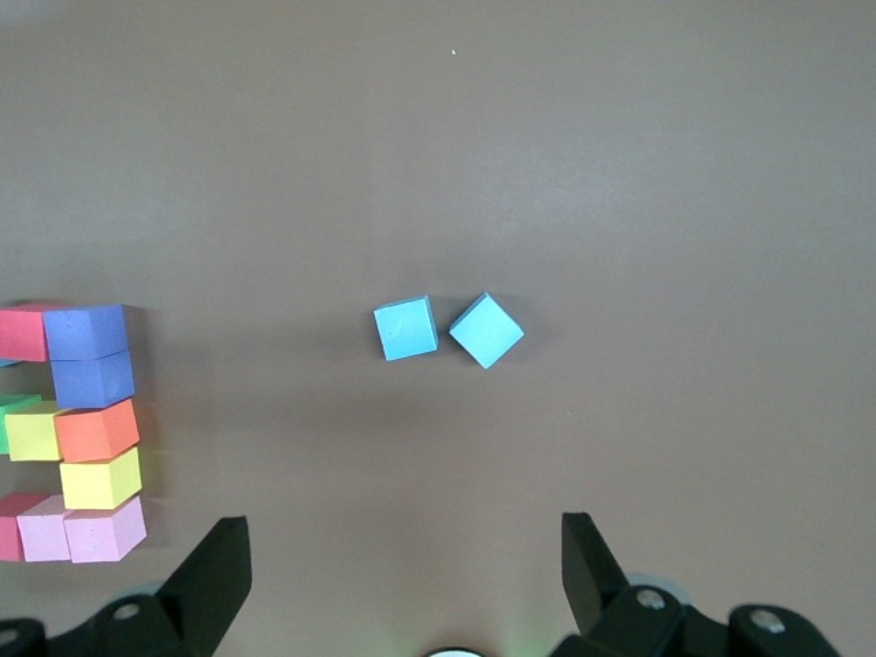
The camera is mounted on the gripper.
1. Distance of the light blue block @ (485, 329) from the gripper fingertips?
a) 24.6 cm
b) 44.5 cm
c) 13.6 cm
b
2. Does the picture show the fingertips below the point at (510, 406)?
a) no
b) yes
b
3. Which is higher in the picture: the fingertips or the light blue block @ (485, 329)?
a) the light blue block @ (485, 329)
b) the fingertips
a
